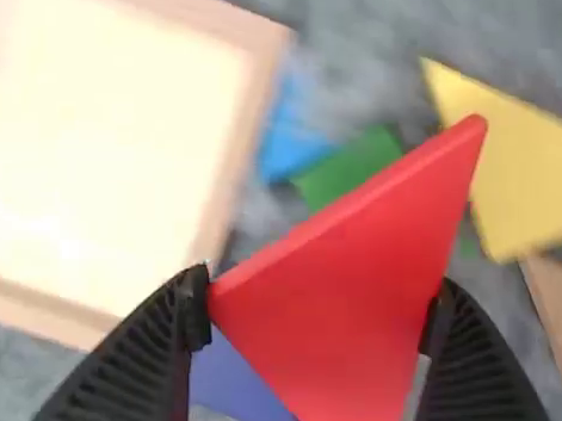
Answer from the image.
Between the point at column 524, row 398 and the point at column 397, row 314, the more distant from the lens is the point at column 397, row 314.
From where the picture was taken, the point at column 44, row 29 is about 17 cm away.
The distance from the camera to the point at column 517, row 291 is 19 cm.
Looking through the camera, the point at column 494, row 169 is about 18 cm away.
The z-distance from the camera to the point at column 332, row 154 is 18 cm.
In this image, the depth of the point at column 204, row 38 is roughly 17 cm.
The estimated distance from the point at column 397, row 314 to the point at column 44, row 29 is 14 cm.
